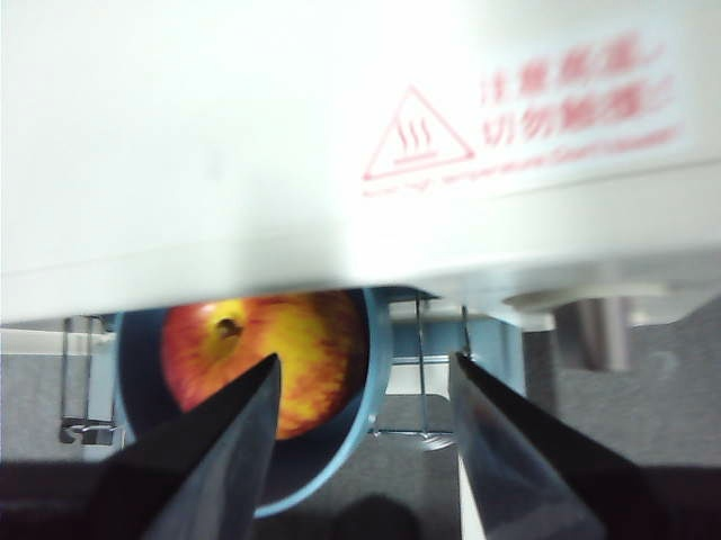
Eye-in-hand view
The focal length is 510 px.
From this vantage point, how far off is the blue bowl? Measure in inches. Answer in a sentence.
The blue bowl sits about 7 inches away.

